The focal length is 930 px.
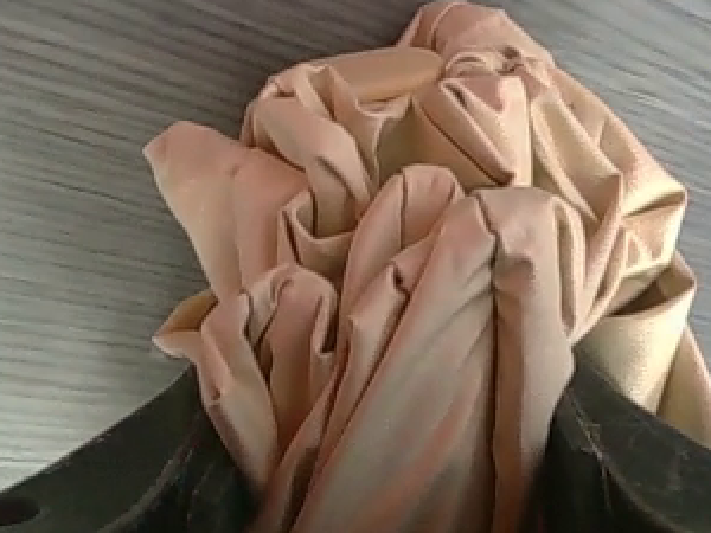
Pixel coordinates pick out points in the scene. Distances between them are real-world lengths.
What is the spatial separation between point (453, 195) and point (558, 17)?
0.056 metres

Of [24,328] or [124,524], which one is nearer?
[124,524]

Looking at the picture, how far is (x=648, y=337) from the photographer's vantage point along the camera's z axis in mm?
129

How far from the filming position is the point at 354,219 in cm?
11.3

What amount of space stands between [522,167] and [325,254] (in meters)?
0.027

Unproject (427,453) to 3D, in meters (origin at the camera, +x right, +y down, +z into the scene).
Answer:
(0.008, 0.019, 0.097)

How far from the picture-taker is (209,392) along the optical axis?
103mm

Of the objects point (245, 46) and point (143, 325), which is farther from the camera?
point (143, 325)

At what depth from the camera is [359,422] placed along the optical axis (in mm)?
97

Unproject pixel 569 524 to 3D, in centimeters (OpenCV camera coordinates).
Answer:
(2.0, 2.4, 8.5)

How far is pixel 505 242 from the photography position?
0.102 meters

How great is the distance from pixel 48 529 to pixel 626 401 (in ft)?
0.206

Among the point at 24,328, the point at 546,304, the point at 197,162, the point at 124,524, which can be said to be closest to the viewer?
the point at 124,524

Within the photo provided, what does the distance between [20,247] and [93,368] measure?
0.029 meters

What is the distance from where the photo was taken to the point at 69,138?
5.37 inches

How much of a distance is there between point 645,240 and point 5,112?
90 mm

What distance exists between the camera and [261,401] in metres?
0.104

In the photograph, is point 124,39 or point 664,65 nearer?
point 124,39

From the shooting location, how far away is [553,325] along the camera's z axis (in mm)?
103

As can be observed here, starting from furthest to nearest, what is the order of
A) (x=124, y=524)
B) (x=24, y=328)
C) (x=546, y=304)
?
(x=24, y=328)
(x=546, y=304)
(x=124, y=524)

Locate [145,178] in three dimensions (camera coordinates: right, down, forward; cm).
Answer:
(-3.2, -1.4, 14.5)

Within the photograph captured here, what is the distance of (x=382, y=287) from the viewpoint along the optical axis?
103mm

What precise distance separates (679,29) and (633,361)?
64mm
